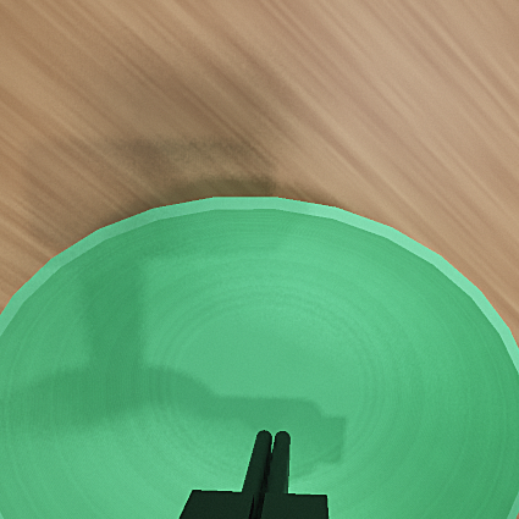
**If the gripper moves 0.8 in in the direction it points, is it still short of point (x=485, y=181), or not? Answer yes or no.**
no

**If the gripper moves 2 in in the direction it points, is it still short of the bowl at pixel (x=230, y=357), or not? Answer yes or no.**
no

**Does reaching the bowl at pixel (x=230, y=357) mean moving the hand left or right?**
left

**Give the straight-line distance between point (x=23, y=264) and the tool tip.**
around 0.117 m

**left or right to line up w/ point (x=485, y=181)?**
right

